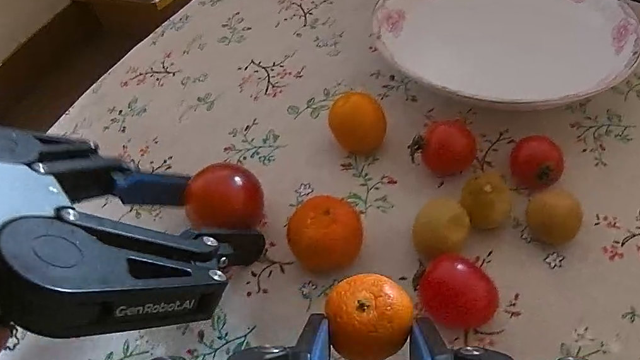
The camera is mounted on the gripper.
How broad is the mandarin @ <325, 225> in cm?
3.5 centimeters

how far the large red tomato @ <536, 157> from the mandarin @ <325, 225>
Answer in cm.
10.8 centimeters

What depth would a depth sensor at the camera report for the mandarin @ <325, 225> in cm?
21.1 centimeters

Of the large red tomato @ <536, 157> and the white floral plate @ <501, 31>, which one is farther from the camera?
The white floral plate

